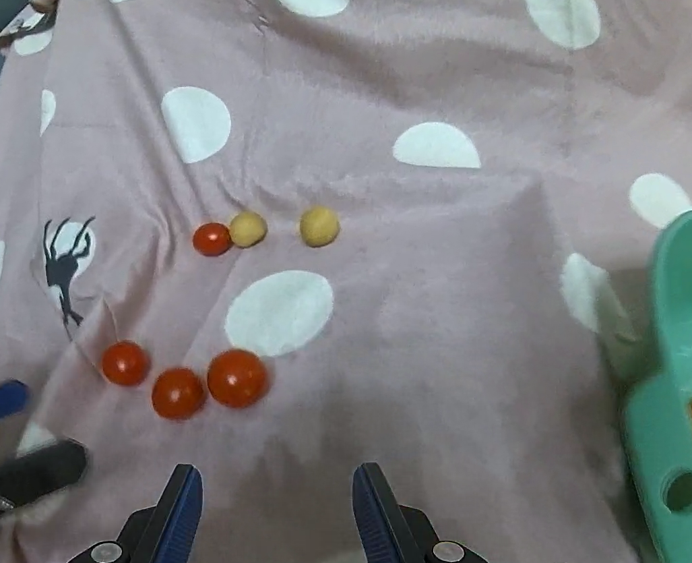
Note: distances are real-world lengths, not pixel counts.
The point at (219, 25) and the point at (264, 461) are 0.349 m apart.
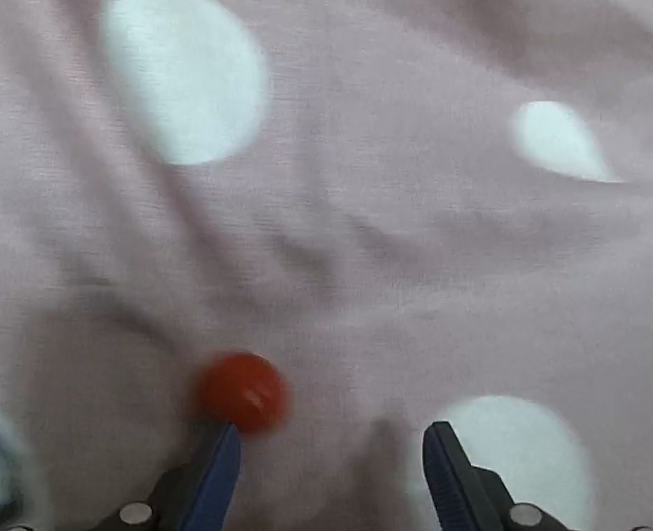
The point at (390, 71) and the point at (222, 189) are 0.094 m apart.
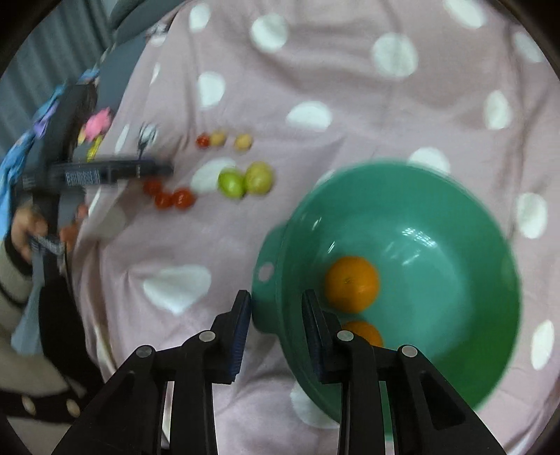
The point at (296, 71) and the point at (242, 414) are 0.448 m apart.
